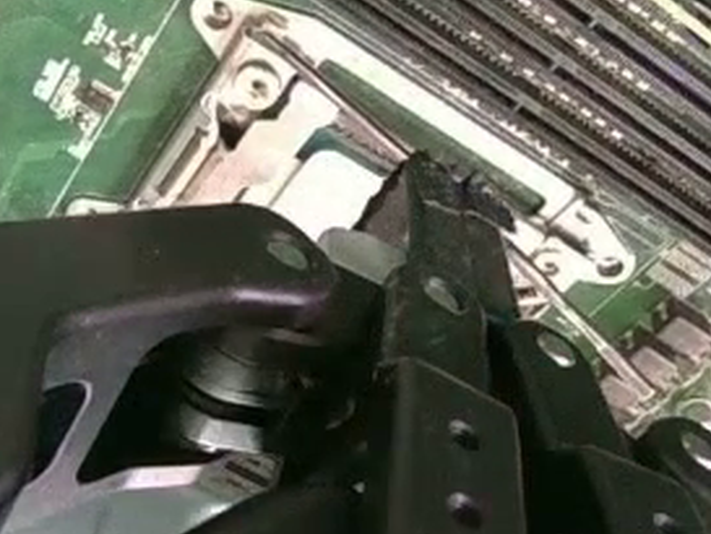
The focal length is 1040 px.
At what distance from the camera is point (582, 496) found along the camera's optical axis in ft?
0.32

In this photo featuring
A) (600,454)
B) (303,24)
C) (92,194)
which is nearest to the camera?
(600,454)

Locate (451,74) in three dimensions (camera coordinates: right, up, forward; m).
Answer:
(0.017, 0.034, 0.185)

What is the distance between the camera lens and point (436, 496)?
0.268 feet

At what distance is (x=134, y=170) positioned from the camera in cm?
21.0

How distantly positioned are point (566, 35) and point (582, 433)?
0.318ft

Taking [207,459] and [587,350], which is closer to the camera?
[207,459]

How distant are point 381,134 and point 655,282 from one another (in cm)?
6.8

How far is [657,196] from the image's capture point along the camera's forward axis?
19.7 cm

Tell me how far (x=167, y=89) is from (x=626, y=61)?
3.34 inches

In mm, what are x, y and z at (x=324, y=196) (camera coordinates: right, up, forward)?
(-6, 13, 199)

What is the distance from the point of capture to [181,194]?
0.20m

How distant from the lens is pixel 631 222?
0.682 ft

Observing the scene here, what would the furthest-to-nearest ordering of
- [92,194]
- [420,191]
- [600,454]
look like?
[92,194] → [420,191] → [600,454]

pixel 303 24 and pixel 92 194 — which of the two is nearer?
pixel 303 24

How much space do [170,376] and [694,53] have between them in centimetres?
12.2

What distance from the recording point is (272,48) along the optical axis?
0.610 ft

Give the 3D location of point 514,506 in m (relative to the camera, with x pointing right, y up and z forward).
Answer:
(0.013, -0.020, 0.086)

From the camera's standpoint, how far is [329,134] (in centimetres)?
19.5

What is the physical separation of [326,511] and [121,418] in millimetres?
30

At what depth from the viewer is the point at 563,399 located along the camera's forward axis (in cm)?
11.4

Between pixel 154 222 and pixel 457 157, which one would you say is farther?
pixel 457 157

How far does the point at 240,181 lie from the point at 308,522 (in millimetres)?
124
